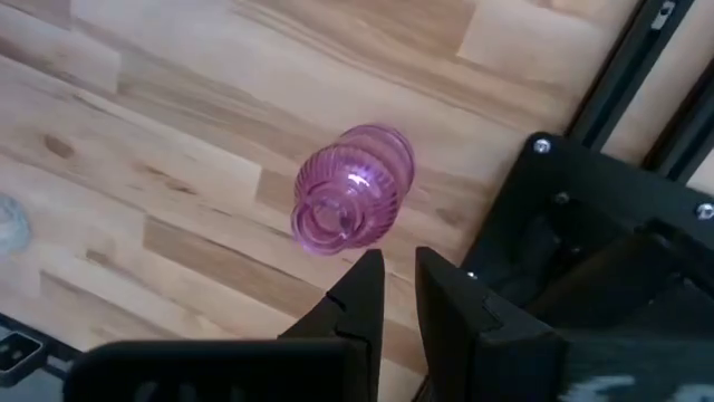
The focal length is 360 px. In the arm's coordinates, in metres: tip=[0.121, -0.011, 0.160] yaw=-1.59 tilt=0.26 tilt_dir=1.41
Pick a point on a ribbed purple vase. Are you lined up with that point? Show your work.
Ribbed purple vase: at (351, 187)
Spot straight below the gripper: (438, 154)
Gap right in the picture ≈ -0.035 m
Gap up in the picture ≈ 0.001 m
Picture right, in the arm's axes = (cos(yaw), sin(yaw)) = (cos(-1.59), sin(-1.59)) = (-0.019, -1.000)
Picture up, in the arm's axes = (-sin(yaw), cos(yaw)) = (1.000, -0.019)
Move = gap right × picture right + gap up × picture up = -0.035 × (-0.019, -1.000) + 0.001 × (1.000, -0.019) = (0.002, 0.035) m
Target = tip + move = (0.121, -0.011) + (0.002, 0.035) = (0.123, 0.024) m
Distance to move = √(0.002² + 0.035²) = 0.035 m
Lined up (within 0.02 m)? 0.035 ≥ 0.02, so no
